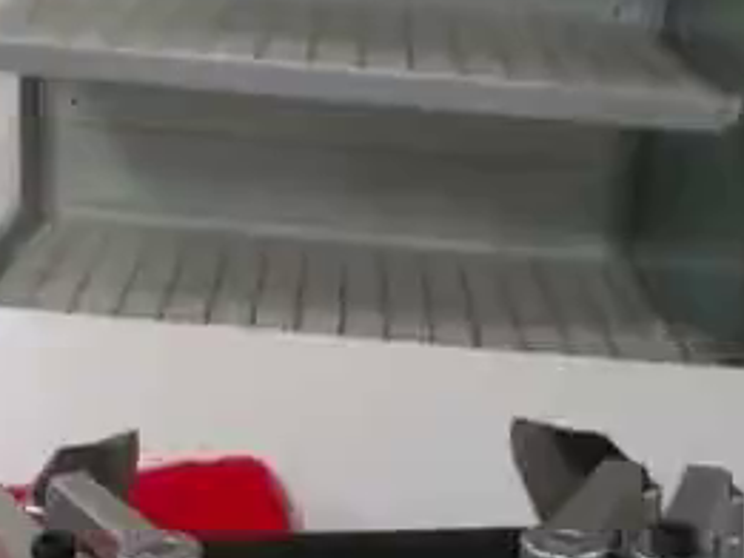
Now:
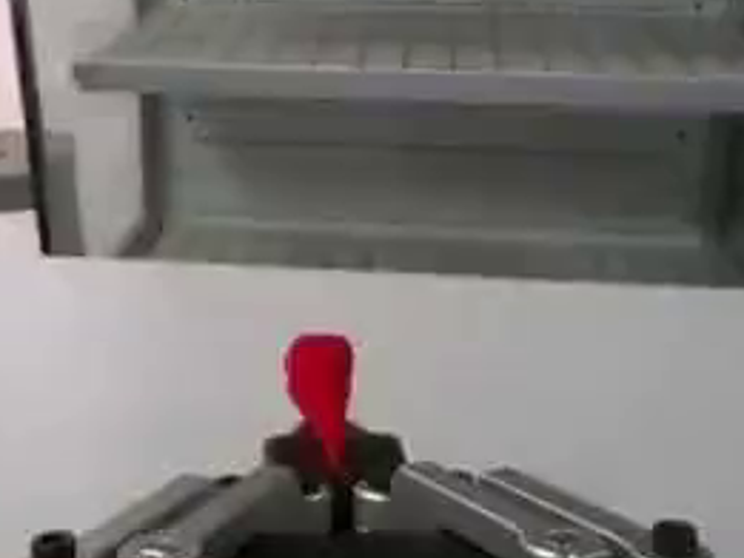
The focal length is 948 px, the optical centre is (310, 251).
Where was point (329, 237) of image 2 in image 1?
[222, 235]
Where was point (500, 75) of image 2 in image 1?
[412, 75]
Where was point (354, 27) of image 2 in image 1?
[257, 12]
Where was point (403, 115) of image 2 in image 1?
[306, 108]
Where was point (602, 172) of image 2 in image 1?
[510, 178]
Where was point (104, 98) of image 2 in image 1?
out of view
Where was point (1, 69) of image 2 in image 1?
out of view
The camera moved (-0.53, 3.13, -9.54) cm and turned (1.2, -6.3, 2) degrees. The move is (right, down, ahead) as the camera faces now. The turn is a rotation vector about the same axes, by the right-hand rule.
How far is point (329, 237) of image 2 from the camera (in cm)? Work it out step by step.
Same point in image 1: (222, 235)
Lens distortion: small
Corrected for the turn = (222, 235) rotated by (-1.2, 6.3, -2) degrees = (326, 256)
Shift in y = 256 - 237 = 19 px
Pixels from centre = 256 - 251 = 5 px
Depth = (focal length * move down - pixels from centre * move ahead) / shift = (948 * 3.13 - 5 * (-9.54)) / 19 = (2967.24 - (-47.7)) / 19 = 3014.94 / 19 = 158.7 cm
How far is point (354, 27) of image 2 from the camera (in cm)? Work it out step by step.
Same point in image 1: (257, 12)
Lens distortion: small
Corrected for the turn = (257, 12) rotated by (-1.2, 6.3, -2) degrees = (353, 33)
Shift in y = 33 - 27 = 6 px, too small to triangulate
Depth ≈ 135.1 cm
